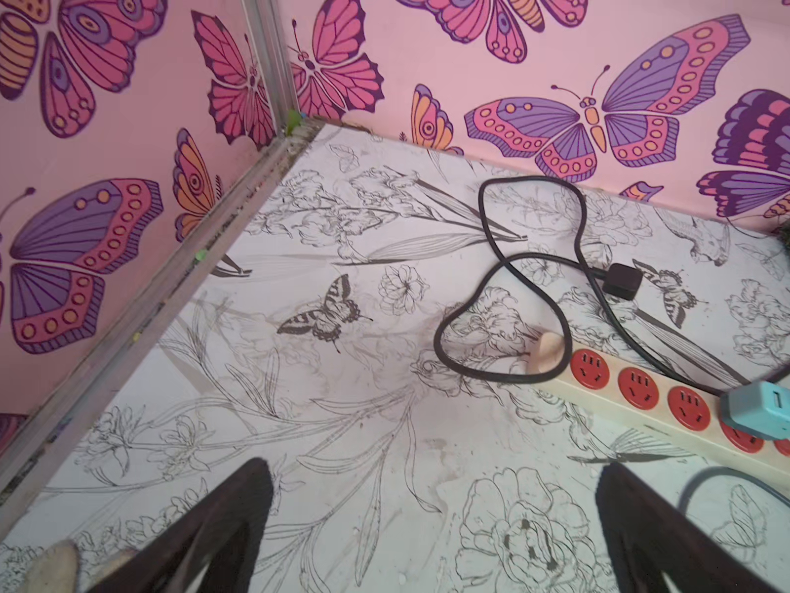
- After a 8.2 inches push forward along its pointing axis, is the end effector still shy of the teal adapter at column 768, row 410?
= no
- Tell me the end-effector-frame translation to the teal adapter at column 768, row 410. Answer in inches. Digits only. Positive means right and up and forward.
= +10.0, -4.1, +4.9
